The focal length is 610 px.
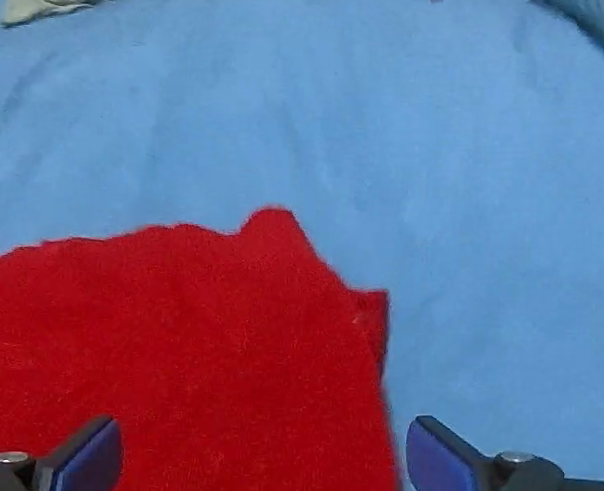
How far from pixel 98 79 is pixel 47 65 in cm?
15.1

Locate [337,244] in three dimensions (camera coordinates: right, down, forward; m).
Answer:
(0.019, -0.001, 0.319)

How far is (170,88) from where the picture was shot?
21.42 inches

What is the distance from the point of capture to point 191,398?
0.230m

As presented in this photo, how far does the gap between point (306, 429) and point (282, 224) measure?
130 mm

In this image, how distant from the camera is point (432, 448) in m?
0.119

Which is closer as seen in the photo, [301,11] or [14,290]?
[14,290]

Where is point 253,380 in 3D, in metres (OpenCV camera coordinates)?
(-0.019, 0.053, 0.234)

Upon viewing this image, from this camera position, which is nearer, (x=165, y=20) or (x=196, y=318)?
(x=196, y=318)

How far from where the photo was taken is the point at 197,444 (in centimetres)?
21.0

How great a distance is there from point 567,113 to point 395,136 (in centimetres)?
12.3

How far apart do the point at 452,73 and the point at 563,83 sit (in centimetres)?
8.9

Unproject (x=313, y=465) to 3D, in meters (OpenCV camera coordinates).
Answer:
(0.005, 0.075, 0.197)

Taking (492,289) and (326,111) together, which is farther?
(326,111)

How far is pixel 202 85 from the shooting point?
531mm

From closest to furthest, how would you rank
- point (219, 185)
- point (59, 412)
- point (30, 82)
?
point (59, 412) → point (219, 185) → point (30, 82)

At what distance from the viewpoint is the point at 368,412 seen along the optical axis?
0.215m

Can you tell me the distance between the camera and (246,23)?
662 mm

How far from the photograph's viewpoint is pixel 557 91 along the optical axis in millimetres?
406

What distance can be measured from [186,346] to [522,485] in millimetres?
191

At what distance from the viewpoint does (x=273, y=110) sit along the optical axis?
457 millimetres

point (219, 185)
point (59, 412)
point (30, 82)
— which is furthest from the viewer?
point (30, 82)

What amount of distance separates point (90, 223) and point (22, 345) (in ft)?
0.390
